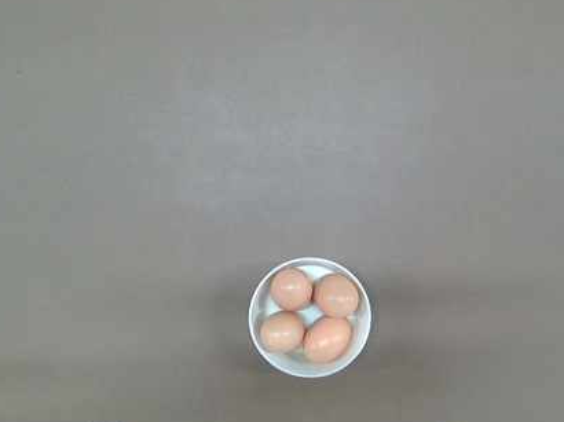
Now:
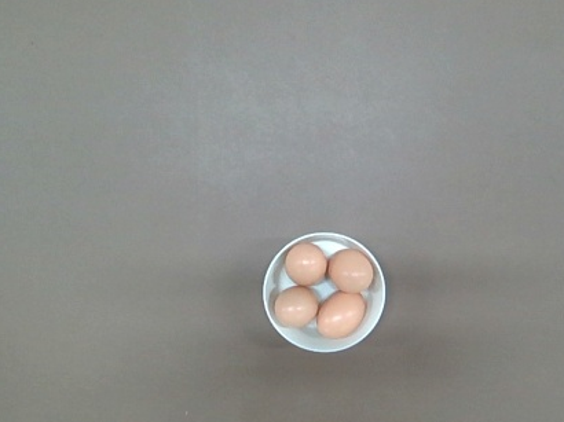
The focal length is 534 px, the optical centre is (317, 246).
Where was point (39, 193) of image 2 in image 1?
[24, 220]
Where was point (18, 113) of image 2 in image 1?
[4, 141]
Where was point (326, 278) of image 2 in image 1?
[312, 303]
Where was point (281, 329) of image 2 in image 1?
[267, 355]
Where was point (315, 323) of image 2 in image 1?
[301, 348]
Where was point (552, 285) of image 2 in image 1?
[537, 306]
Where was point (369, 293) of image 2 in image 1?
[355, 317]
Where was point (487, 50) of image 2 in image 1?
[468, 76]
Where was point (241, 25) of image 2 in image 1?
[226, 53]
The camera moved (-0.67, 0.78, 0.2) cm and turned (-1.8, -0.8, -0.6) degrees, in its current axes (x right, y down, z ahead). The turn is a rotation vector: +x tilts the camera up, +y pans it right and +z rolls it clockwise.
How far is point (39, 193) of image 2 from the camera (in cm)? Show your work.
In image 1: (24, 220)
Lens distortion: small
With the camera's turn undone = (24, 220) rotated by (1.8, 0.8, 0.6) degrees = (33, 200)
Disparity in y = 200 - 193 = 7 px, too small to triangulate
Depth by eye: about 55.6 cm
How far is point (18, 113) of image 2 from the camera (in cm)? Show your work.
In image 1: (4, 141)
Lens distortion: small
With the camera's turn undone = (4, 141) rotated by (1.8, 0.8, 0.6) degrees = (13, 121)
Disparity in y = 121 - 113 = 8 px, too small to triangulate
Depth by eye: about 54.6 cm
